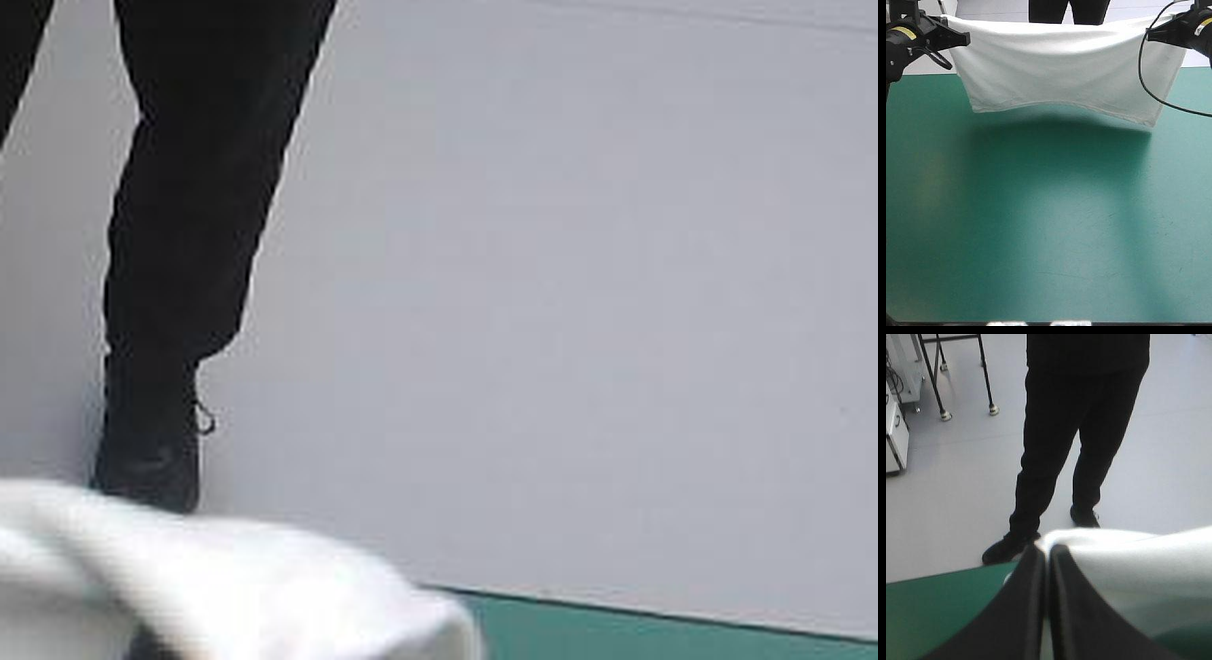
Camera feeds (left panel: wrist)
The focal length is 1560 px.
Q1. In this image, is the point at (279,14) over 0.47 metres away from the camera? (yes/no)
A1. Yes.

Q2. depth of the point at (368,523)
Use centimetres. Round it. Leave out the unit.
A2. 157

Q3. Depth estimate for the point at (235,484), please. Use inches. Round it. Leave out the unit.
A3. 62

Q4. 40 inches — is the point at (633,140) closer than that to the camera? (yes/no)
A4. No.

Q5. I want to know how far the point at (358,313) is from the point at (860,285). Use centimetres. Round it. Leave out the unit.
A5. 60

